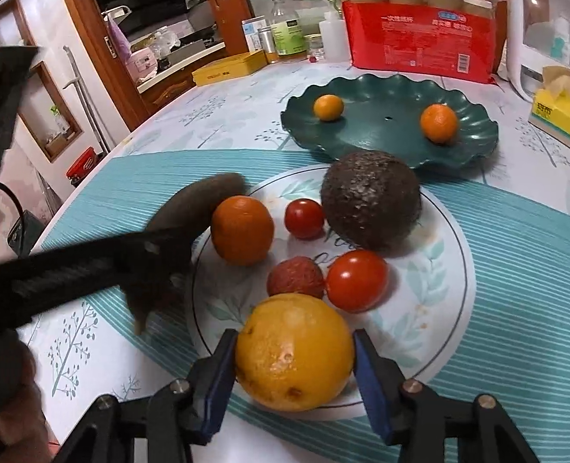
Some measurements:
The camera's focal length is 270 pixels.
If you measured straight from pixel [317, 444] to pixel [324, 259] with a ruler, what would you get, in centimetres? Roughly 11.3 centimetres.
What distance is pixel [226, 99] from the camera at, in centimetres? Roughly 45.4 centimetres.
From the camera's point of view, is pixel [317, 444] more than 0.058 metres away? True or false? True.
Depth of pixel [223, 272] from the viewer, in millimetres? Roughly 184 millimetres.
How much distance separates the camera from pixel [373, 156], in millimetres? Roughly 144 millimetres.
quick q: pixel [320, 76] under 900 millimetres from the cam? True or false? True.
